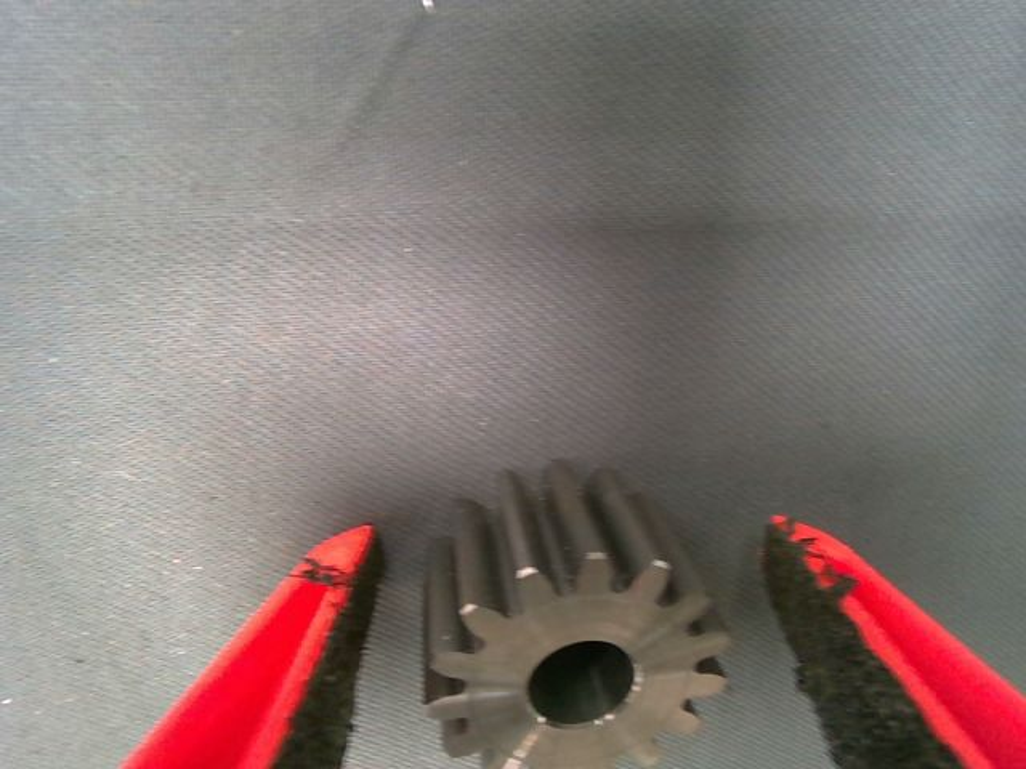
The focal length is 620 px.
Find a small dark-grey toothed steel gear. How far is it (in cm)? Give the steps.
Location: (574, 636)
Opposite edges: (425, 615), (715, 615)
Span in pixels = 715 - 425 = 290 px
True span ~ 3.9 cm
Distance = focal length * true span / span in pixels = 620 * 3.9 / 290 = 8.3 cm
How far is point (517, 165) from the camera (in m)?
0.08
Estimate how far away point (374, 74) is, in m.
0.08
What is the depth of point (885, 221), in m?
0.09
